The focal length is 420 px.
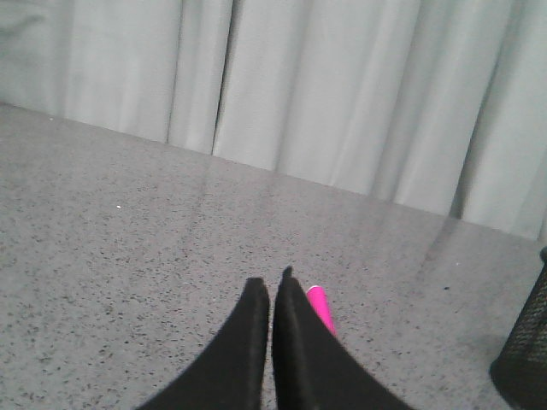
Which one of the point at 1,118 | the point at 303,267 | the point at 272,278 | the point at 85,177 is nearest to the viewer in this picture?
the point at 272,278

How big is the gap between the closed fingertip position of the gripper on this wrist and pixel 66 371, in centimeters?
15.2

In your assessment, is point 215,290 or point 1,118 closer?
point 215,290

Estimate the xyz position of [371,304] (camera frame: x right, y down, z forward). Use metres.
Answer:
(0.082, 0.098, 0.355)

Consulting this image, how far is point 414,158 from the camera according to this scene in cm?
66.6

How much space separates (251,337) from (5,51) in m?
0.712

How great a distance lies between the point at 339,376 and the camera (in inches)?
2.77

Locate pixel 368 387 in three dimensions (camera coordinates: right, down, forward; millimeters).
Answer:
(15, 32, 67)

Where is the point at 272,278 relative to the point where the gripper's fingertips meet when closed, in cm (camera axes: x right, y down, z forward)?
(-0.1, 4.2, 23.5)

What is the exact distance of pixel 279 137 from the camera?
669 mm

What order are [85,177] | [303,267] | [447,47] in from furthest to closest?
1. [447,47]
2. [85,177]
3. [303,267]

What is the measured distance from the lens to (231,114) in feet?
2.124

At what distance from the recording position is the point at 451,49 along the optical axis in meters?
0.612

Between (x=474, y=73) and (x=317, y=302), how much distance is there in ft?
1.583

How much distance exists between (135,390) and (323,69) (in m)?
0.550

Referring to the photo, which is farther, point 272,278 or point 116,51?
point 116,51

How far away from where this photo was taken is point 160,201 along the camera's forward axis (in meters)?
0.444

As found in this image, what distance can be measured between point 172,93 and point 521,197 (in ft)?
1.876

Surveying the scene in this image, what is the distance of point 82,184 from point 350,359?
0.418 m

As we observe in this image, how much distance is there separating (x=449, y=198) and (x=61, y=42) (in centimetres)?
65.0

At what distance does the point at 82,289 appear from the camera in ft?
0.904

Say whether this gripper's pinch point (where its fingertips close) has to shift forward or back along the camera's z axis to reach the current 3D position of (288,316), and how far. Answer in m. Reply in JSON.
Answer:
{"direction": "back", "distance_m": 0.026}

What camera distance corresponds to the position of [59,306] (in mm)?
255

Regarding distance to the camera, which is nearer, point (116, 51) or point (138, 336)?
point (138, 336)

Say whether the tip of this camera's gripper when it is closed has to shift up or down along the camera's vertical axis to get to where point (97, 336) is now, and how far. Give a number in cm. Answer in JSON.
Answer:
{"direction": "down", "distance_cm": 5.1}

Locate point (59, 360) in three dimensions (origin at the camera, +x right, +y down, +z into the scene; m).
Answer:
(-0.110, 0.088, 0.217)

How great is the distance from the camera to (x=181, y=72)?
642 mm
